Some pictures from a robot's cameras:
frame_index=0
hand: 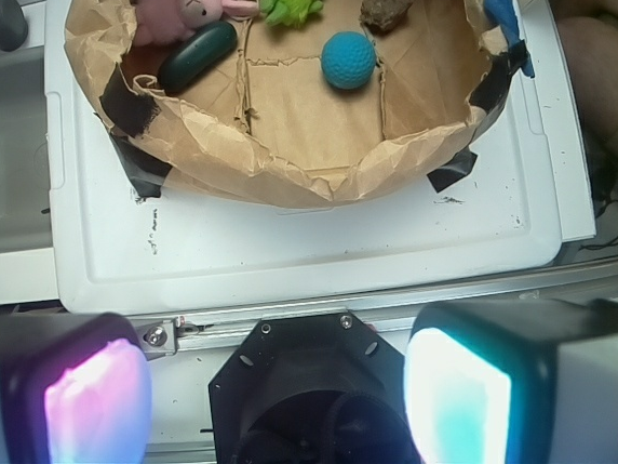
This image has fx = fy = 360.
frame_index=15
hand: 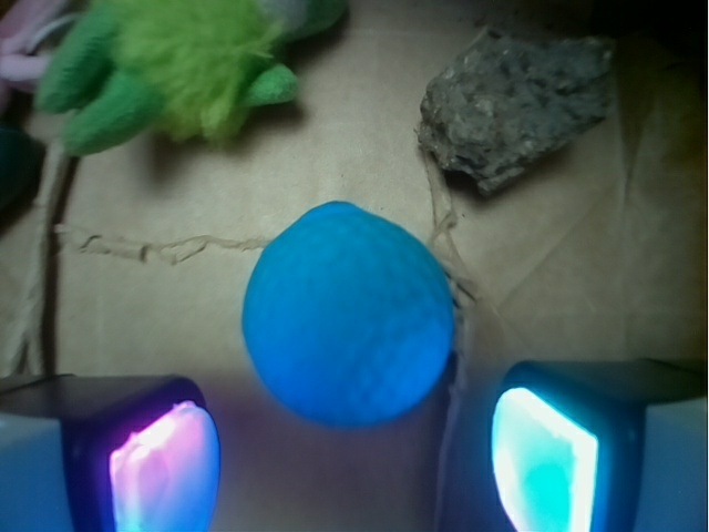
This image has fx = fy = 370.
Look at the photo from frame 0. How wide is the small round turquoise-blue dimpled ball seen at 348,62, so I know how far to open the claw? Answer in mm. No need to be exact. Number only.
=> 38
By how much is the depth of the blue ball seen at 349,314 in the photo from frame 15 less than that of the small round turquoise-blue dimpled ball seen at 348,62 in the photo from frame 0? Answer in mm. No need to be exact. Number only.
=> 186
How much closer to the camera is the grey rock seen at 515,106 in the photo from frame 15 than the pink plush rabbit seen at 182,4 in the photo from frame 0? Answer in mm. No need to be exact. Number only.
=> 180
